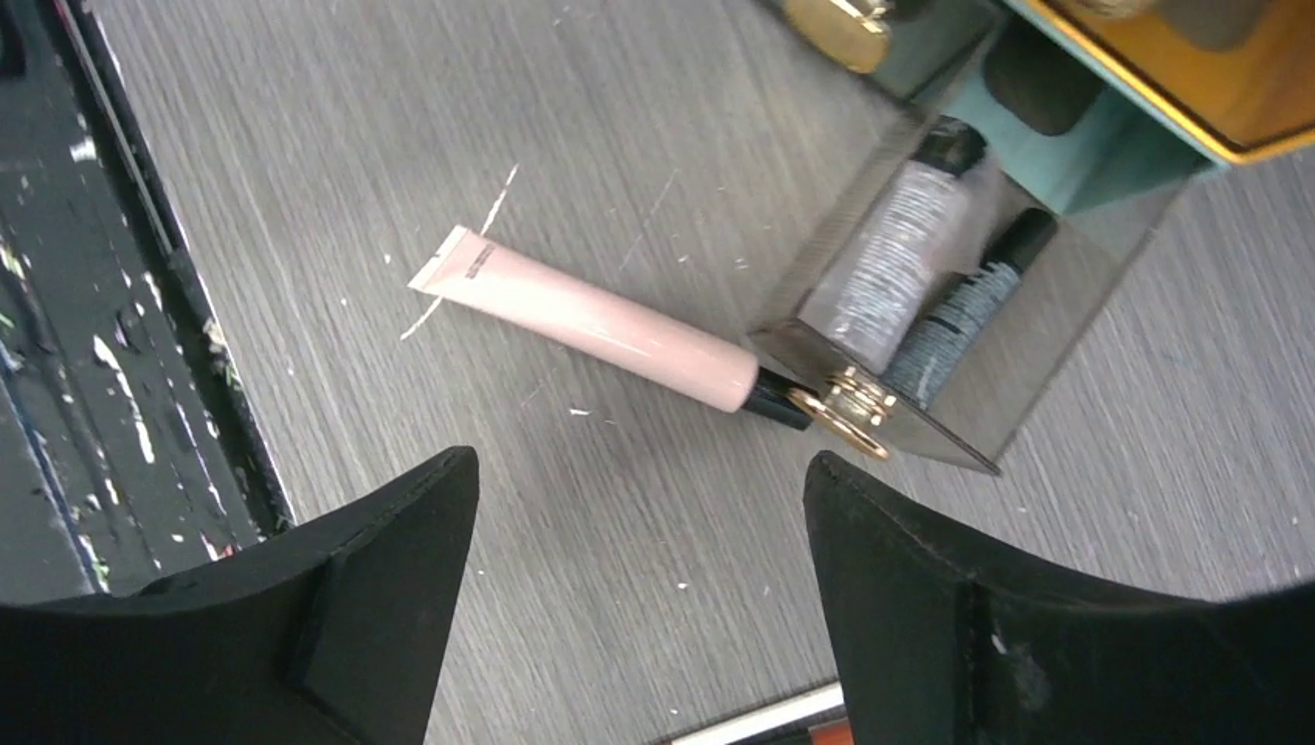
Prompt: From the camera's view, which side of the gold knob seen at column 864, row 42 should I push, left or right, to slide it toward the pinkish tube?
Response: right

Prompt: Would the gold knob have a smaller row number than the pinkish tube in an image array where row 0 is the top?
Response: yes

Prompt: If I stand where the camera is, which way do I move my hand to go from the gold knob to the pinkish tube, left or right?
Response: left

